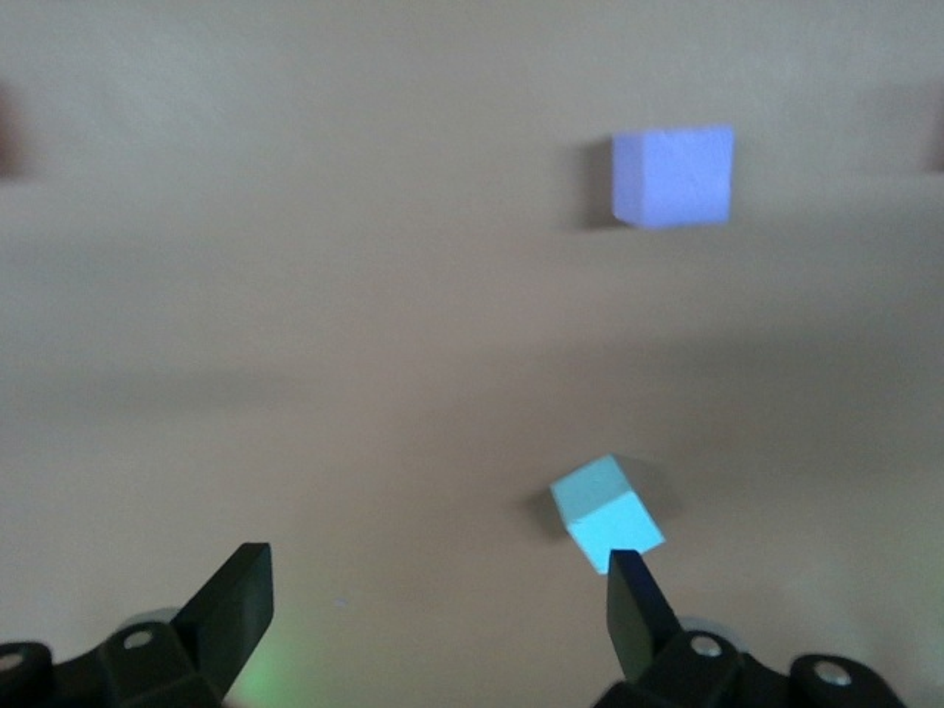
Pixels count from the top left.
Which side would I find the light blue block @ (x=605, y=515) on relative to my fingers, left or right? right
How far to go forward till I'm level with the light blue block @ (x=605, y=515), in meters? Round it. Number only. 0.27
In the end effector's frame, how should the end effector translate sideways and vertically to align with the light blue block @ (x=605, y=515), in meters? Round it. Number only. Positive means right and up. 0.11, -0.08
